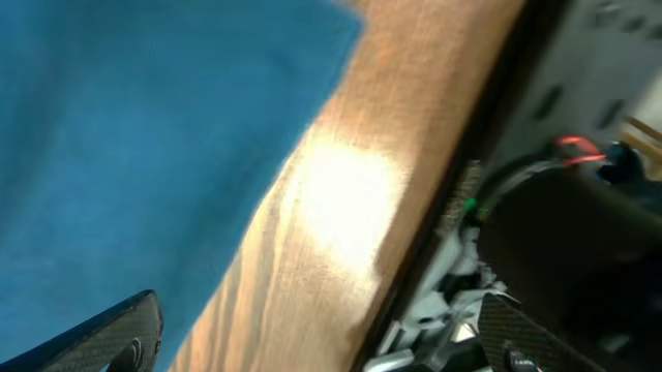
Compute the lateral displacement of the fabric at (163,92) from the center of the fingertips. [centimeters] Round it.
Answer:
6 centimeters to the left
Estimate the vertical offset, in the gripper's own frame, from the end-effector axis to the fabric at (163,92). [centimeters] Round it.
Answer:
5 centimeters up
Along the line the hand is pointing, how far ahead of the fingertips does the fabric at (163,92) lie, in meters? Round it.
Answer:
0.06 meters
